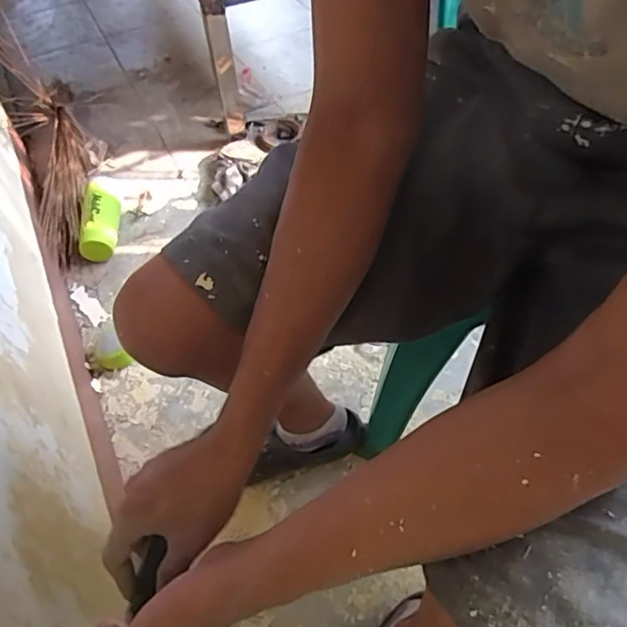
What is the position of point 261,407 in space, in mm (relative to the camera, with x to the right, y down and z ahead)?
(-34, 61, 352)

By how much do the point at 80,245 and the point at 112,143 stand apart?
1.182 ft

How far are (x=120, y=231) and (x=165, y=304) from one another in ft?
2.491

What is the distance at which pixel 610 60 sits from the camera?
0.255m

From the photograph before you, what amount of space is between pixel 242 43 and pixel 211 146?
37.5cm

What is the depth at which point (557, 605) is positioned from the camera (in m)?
0.231

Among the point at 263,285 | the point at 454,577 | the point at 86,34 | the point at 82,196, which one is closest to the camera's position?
the point at 454,577

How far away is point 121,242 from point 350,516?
0.913m

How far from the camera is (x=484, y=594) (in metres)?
0.242

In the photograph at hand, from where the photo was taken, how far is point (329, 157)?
1.115 ft

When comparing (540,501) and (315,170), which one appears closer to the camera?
(540,501)

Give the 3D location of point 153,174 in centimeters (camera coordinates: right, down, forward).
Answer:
(-35.4, -30.8, 119.3)

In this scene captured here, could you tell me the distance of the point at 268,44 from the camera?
1.444 metres

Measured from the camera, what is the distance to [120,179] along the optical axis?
1158mm

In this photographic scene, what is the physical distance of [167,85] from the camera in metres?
1.401

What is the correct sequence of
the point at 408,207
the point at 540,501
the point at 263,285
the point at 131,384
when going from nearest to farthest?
1. the point at 540,501
2. the point at 263,285
3. the point at 408,207
4. the point at 131,384

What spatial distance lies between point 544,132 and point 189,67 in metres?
1.281

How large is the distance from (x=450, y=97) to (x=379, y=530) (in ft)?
1.032

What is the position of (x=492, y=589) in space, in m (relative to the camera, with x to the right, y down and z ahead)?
(0.080, 0.123, 0.241)

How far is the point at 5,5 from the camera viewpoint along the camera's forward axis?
5.545 feet

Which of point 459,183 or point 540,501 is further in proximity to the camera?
point 459,183

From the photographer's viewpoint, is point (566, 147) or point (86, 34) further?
point (86, 34)

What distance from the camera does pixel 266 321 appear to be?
0.357 metres
